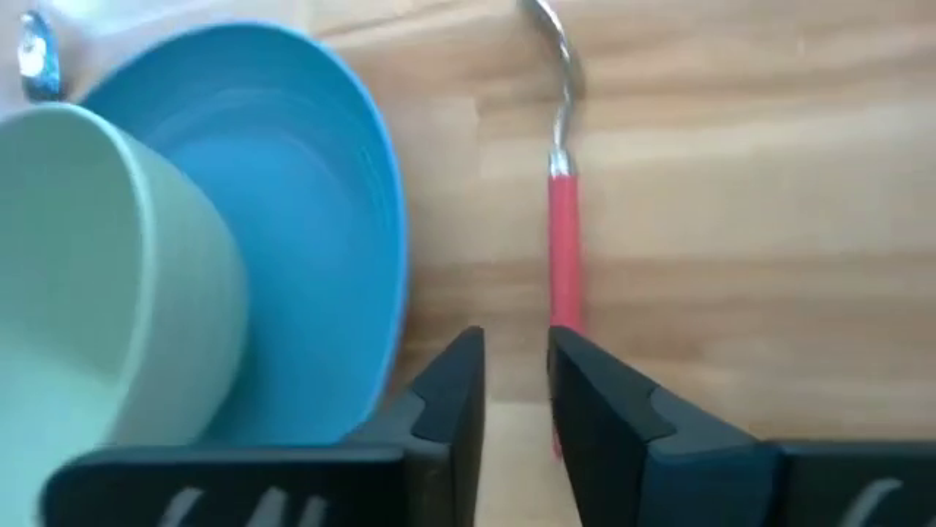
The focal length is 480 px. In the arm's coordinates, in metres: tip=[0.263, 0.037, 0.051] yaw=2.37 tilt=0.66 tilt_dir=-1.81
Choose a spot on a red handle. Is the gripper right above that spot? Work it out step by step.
Red handle: at (563, 240)
Spot straight below the gripper: (574, 351)
Gap right in the picture ≈ -0.002 m
Gap up in the picture ≈ 0.040 m
Picture right, in the arm's axes = (cos(yaw), sin(yaw)) = (cos(2.37), sin(2.37)) = (-0.717, 0.697)
Picture up, in the arm's axes = (-sin(yaw), cos(yaw)) = (-0.697, -0.717)
Move = gap right · picture right + gap up · picture up = -0.002 · (-0.717, 0.697) + 0.040 · (-0.697, -0.717) = (-0.026, -0.030) m
Target = tip + move = (0.263, 0.037) + (-0.026, -0.030) = (0.237, 0.007) m
Distance to move = √((-0.026)² + (-0.030)²) = 0.040 m
Lined up (within 0.02 m)? 0.040 ≥ 0.02, so no
